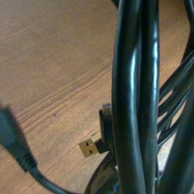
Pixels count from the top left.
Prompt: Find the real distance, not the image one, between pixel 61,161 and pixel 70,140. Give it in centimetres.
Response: Close to 4.0 cm.

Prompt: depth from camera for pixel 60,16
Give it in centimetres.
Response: Approximately 61.6 cm.

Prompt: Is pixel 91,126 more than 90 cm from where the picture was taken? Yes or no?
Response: No.

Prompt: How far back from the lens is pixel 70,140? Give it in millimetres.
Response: Approximately 448 mm.

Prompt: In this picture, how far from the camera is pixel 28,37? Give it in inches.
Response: Estimated at 21.7 in.

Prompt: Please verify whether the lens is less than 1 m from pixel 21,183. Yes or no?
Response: Yes.

